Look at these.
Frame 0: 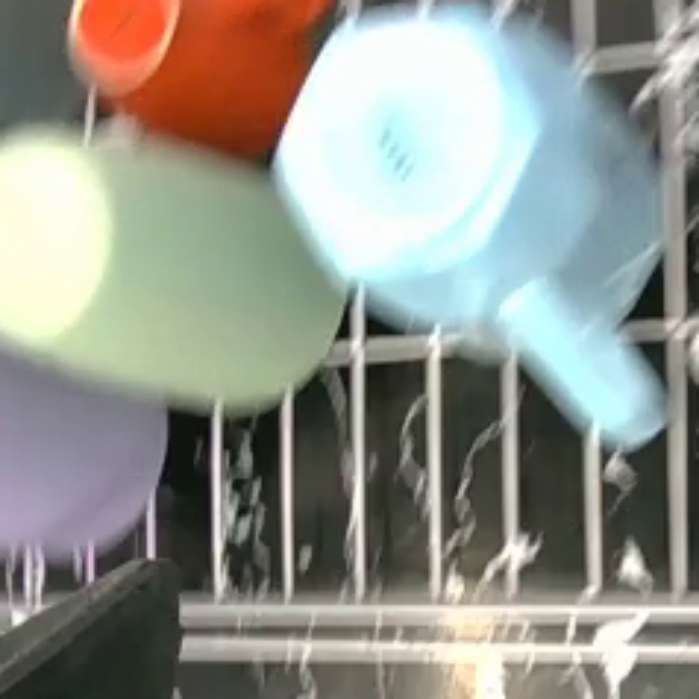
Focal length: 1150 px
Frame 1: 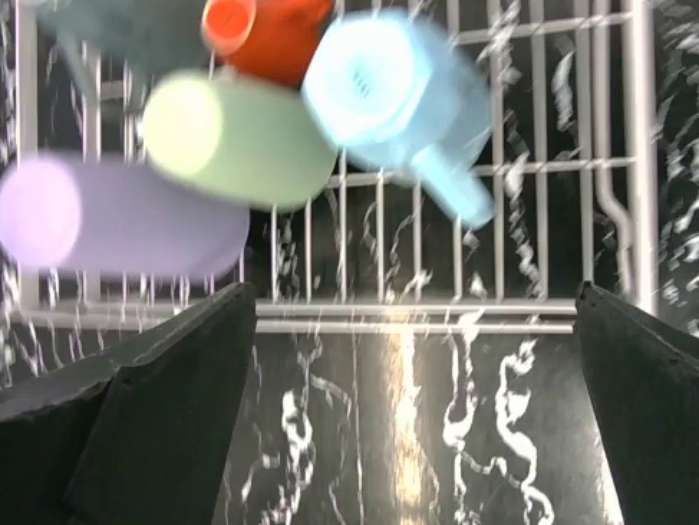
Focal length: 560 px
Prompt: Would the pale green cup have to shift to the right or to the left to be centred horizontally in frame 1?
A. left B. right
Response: B.

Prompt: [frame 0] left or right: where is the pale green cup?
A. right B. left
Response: B.

